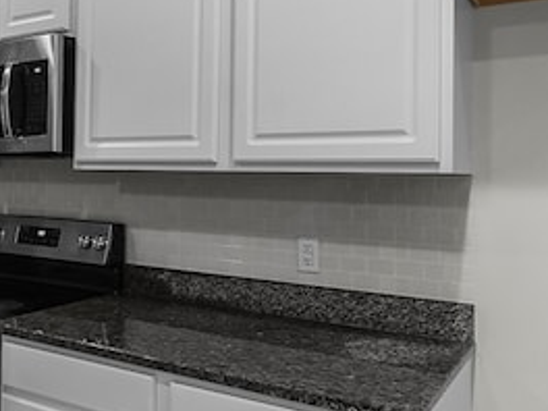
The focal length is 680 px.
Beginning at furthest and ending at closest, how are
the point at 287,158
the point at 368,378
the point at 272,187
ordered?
the point at 272,187 > the point at 287,158 > the point at 368,378

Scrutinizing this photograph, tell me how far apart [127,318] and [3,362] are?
391mm

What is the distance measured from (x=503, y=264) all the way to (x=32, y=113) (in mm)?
1552

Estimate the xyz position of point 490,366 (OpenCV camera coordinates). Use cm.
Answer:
(58, 44, 199)

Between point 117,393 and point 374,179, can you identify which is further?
point 374,179

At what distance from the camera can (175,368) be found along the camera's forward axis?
1.65 metres

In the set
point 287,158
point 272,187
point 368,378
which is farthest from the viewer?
point 272,187

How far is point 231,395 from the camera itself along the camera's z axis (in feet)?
5.25

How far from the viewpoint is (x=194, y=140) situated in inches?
79.9

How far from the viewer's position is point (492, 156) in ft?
6.44

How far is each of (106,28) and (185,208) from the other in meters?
0.68

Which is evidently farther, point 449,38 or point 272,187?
point 272,187

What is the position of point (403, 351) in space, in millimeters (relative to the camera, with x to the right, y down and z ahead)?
(328, 380, 1863)

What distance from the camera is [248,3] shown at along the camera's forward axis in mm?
1913

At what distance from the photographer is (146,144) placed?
211cm

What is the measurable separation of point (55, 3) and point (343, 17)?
1072 mm

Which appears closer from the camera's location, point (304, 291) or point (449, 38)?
point (449, 38)

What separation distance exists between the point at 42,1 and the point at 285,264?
124 centimetres

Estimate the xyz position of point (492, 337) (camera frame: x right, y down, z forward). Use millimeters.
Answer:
(584, 357, 1979)

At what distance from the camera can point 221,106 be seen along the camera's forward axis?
1.98 m

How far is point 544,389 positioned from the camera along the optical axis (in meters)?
1.93

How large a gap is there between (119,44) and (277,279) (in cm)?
91

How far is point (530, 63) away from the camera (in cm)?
191
